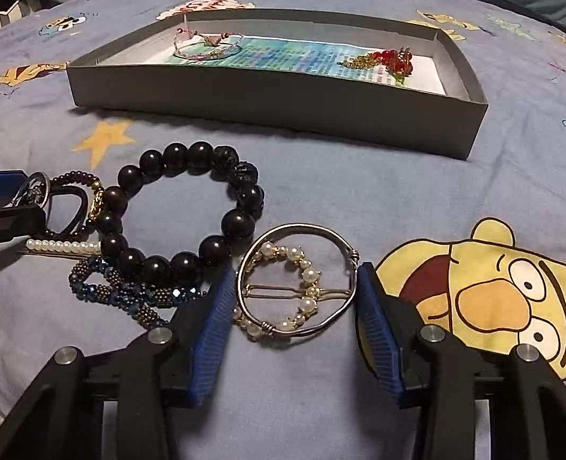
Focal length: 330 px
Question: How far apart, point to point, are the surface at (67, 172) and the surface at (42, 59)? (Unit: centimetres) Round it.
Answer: I'd say 32 centimetres.

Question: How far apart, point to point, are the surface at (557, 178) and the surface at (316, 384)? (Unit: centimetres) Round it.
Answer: I'd say 19 centimetres.

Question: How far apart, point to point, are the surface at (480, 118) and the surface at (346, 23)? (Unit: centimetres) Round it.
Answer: I'd say 21 centimetres.

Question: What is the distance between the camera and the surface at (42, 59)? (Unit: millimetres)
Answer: The surface at (42, 59) sits about 326 millimetres away.

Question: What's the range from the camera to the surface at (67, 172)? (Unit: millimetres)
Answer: Looks like 175 millimetres.

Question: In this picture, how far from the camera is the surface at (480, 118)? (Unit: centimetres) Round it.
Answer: Somewhere near 14 centimetres.

